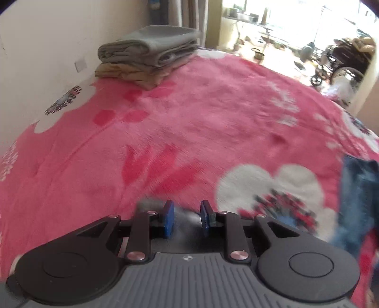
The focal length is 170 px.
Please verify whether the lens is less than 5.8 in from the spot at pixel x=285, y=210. No
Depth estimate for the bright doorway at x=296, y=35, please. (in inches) 57.8 in from the camera.
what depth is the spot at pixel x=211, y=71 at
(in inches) Looks like 16.2 in.
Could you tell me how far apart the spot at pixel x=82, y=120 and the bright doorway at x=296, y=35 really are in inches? 97.4 in or so.
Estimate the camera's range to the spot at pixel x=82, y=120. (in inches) Looks like 11.8 in.
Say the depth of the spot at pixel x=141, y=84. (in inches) Somewhere near 14.5 in.
